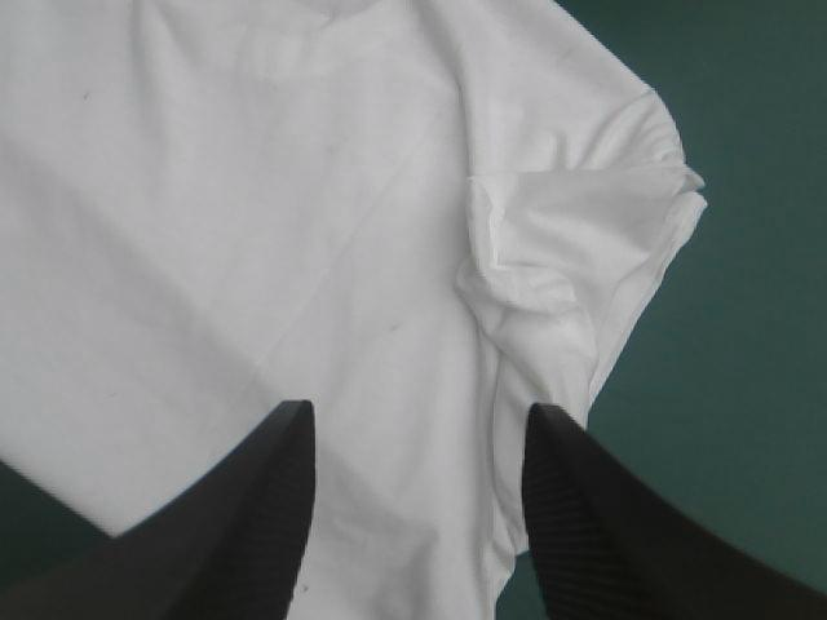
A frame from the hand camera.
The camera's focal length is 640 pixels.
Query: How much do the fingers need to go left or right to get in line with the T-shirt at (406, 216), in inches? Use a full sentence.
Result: Centering the tool tip on the T-shirt at (406, 216) calls for a sideways translation of 0.2 in left.
